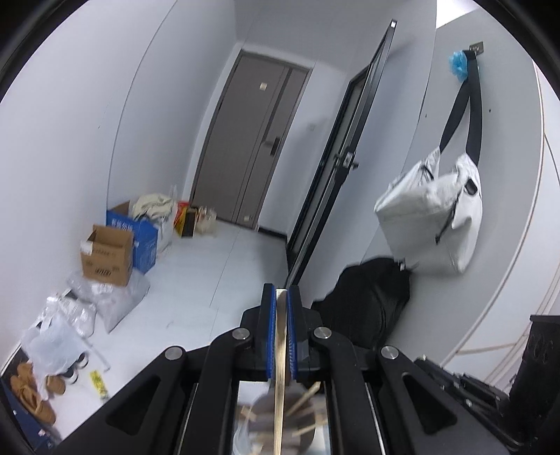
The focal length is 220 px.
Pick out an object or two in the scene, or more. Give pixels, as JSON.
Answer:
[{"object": "grey round utensil holder", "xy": [299, 423]}]

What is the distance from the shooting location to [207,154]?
2.217 metres

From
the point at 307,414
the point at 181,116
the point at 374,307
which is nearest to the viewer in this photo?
the point at 307,414

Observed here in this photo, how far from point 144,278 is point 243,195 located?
62.98 inches

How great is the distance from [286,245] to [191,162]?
142.8cm

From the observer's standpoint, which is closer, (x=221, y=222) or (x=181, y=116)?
(x=181, y=116)

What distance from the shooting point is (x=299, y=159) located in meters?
2.259

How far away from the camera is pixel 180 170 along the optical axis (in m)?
1.983

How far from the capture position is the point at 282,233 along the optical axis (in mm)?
2580

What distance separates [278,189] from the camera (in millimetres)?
2391

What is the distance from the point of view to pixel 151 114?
1.032 m

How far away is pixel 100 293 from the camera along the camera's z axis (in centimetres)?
73.3

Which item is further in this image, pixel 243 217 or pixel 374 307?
pixel 243 217

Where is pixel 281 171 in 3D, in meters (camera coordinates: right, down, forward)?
(0.031, -0.744, 2.314)

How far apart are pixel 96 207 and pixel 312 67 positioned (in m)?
2.441

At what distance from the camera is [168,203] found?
48.70 inches

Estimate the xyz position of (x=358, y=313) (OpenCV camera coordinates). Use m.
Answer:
(0.193, 0.182, 0.478)

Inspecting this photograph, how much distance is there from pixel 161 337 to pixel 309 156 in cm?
216.4
